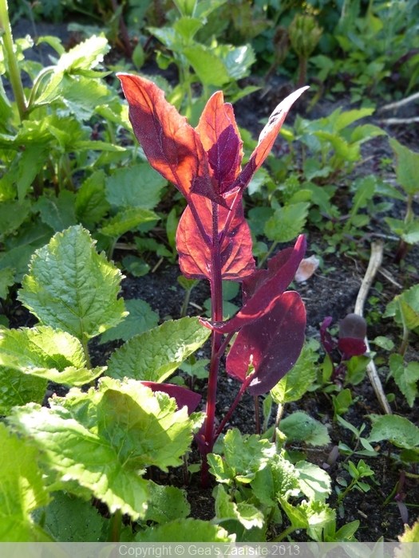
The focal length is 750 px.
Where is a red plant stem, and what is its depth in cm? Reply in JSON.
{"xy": [213, 343], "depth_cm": 42.6}
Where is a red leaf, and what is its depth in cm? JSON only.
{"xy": [167, 137], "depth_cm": 36.5}
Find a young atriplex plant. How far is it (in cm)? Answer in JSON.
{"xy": [223, 239], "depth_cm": 40.8}
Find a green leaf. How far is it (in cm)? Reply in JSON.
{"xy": [108, 440], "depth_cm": 37.6}
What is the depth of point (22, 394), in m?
0.431
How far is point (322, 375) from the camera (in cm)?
54.5
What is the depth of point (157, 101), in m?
0.359
